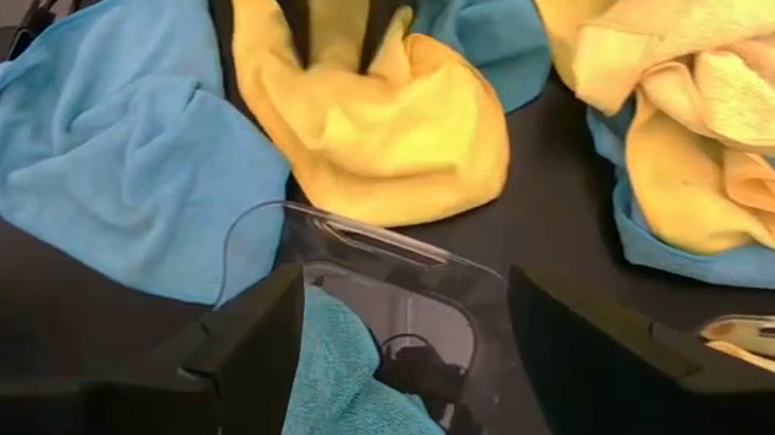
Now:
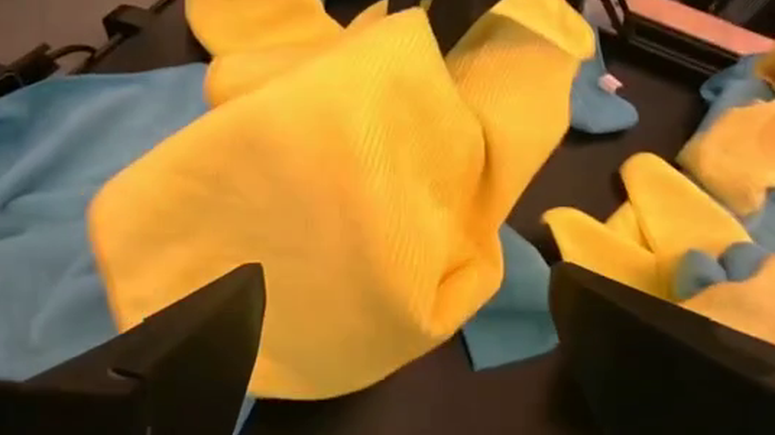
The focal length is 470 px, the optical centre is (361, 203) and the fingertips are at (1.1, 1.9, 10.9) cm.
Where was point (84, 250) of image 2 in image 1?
[132, 134]
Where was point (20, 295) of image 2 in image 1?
[106, 178]
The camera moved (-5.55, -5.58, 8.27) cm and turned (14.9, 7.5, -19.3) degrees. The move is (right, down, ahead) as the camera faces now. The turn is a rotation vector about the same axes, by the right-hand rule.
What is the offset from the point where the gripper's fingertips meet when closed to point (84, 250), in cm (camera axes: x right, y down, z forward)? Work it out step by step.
Same point in image 1: (132, 134)
Lens distortion: small
With the camera's turn undone = (132, 134) rotated by (-14.9, -7.5, 19.3) degrees = (76, 168)
Disparity in y = 168 − 250 = -82 px
Pixels from centre = 168 − 203 = -35 px
Depth = (focal length × move down − pixels from centre × move ahead) / disparity = (470 × (-5.58) − (-35) × 8.27) / (-82) = (-2622.6 − (-289.45)) / (-82) = -2333.15 / (-82) = 28.5 cm
Right of the camera ≈ -17.0 cm
Down from the camera ≈ 2.9 cm
Offset = (right, down, depth) − fingertips = (-17.0, 2.9, 28.5) − (1.1, 1.9, 10.9) = (-18.1, 1.0, 17.6) cm
Between the fingers? no
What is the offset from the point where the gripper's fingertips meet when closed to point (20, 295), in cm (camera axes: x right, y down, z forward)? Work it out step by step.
Same point in image 1: (106, 178)
Lens distortion: small
With the camera's turn undone = (106, 178) rotated by (-14.9, -7.5, 19.3) degrees = (26, 201)
Disparity in y = 201 − 295 = -94 px
Pixels from centre = 201 − 203 = -2 px
Depth = (focal length × move down − pixels from centre × move ahead) / disparity = (470 × (-5.58) − (-2) × 8.27) / (-94) = (-2622.6 − (-16.54)) / (-94) = -2606.06 / (-94) = 27.7 cm
Right of the camera ≈ -20.4 cm
Down from the camera ≈ 5.5 cm
Offset = (right, down, depth) − fingertips = (-20.4, 5.5, 27.7) − (1.1, 1.9, 10.9) = (-21.5, 3.6, 16.8) cm
Between the fingers? no
